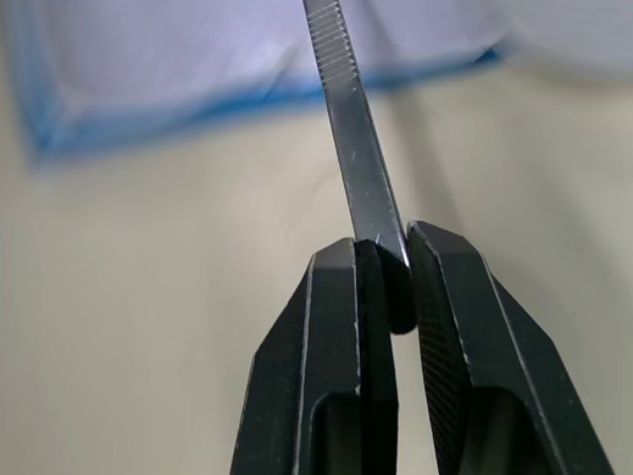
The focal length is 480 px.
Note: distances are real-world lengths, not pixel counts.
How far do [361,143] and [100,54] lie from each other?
120 mm

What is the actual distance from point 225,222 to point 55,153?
6.0cm

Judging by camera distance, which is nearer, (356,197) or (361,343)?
(361,343)

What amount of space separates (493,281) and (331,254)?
2.7cm

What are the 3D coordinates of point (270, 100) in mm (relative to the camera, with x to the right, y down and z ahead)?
(-17, -50, 173)

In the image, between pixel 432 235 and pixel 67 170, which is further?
pixel 67 170

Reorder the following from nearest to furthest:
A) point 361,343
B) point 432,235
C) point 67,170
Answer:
point 361,343 < point 432,235 < point 67,170

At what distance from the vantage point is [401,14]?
189 millimetres

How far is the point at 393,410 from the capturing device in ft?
0.201

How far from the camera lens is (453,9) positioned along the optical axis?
0.641ft

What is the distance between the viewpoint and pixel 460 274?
0.071 m

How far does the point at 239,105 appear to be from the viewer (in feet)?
0.563

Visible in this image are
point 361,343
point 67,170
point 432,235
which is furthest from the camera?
point 67,170

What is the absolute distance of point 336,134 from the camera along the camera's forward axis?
109 millimetres

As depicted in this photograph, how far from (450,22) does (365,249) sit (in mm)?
149

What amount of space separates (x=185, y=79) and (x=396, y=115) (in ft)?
0.256

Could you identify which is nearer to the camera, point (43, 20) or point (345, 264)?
point (345, 264)

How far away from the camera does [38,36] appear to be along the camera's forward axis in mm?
172

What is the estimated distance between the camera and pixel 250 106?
17.2 centimetres

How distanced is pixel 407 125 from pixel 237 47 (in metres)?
0.070

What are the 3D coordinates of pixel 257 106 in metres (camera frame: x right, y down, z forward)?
(-0.021, -0.047, 0.172)

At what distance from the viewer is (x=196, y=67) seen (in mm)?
173

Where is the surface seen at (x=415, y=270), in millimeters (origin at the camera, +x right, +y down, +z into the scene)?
(17, 6, 84)
